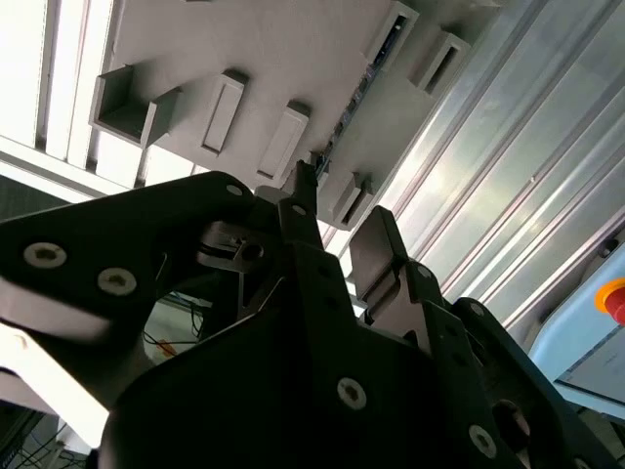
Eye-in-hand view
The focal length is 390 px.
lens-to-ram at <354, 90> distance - 259 millimetres
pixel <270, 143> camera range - 276 millimetres
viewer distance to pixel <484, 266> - 336 millimetres
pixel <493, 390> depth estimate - 103 millimetres
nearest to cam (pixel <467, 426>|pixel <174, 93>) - pixel <467, 426>
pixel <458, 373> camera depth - 82 millimetres
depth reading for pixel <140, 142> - 249 millimetres
